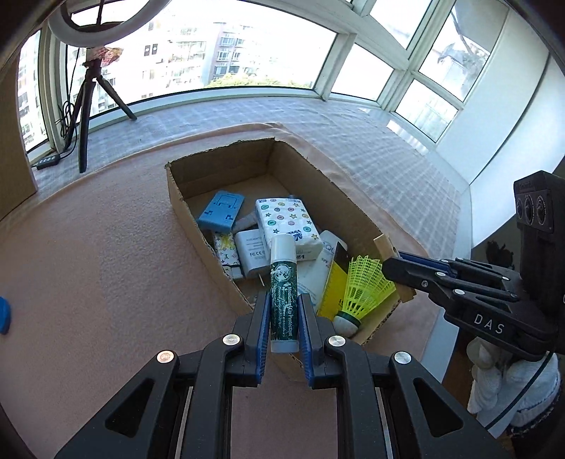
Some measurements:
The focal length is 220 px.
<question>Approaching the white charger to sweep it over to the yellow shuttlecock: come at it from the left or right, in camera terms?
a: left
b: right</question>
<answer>a</answer>
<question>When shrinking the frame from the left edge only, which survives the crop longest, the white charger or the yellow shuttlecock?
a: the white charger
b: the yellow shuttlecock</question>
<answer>b</answer>
